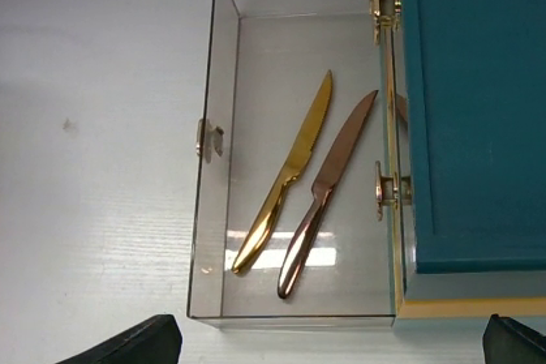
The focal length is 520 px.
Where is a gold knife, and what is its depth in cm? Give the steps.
Location: (263, 225)
Endpoints: (240, 273), (331, 88)
Apparent size = sqrt((331 - 240)^2 + (273 - 88)^2) = 206 px
Actual size ≈ 19.7 cm
Distance from the camera = focal length * actual size / apparent size = 520 * 19.7 / 206 = 49.7 cm
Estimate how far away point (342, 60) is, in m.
0.504
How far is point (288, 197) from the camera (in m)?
0.473
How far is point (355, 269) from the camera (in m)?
0.452
